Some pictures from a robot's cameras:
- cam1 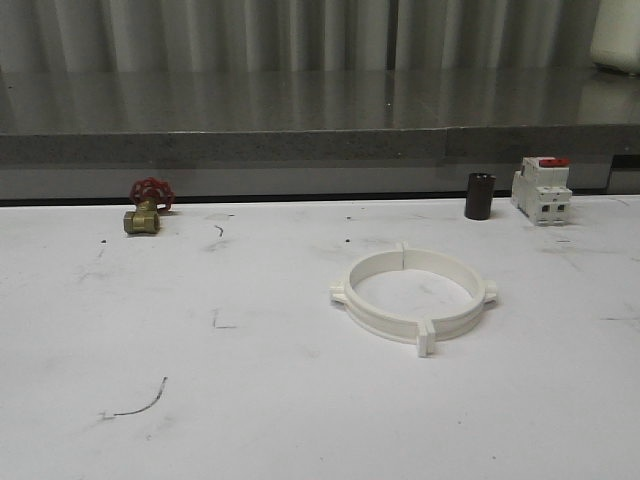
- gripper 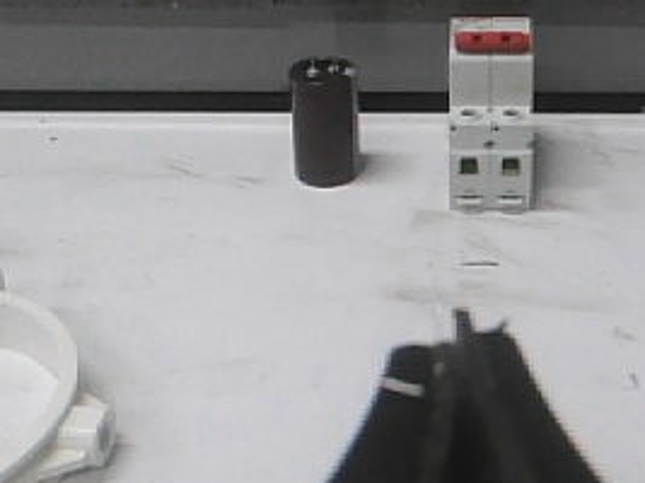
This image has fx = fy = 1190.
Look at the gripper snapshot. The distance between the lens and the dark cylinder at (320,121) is 20.1 inches.
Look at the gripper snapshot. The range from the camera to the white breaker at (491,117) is 19.0 inches.
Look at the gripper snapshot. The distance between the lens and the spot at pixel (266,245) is 19.5 inches.
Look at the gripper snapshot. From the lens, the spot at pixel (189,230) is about 20.0 inches away.
